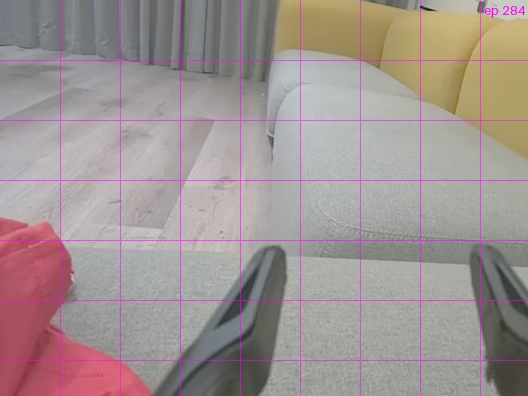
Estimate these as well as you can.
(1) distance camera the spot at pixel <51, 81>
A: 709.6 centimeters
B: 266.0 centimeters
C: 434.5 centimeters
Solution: B: 266.0 centimeters
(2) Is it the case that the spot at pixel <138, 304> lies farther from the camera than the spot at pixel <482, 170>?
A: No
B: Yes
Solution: A: No
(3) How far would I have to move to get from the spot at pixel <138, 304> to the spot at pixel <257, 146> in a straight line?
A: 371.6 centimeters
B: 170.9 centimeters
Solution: B: 170.9 centimeters
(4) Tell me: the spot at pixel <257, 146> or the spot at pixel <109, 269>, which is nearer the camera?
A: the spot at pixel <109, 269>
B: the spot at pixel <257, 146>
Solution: A: the spot at pixel <109, 269>
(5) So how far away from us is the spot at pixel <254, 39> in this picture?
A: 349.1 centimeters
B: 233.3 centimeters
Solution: A: 349.1 centimeters
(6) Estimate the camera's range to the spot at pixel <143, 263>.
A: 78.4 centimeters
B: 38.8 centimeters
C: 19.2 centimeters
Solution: B: 38.8 centimeters
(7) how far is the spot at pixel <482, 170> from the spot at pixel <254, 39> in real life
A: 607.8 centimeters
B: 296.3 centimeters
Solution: B: 296.3 centimeters
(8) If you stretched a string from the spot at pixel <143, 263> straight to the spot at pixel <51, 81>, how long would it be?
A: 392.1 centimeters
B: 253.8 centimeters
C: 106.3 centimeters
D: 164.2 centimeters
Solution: B: 253.8 centimeters
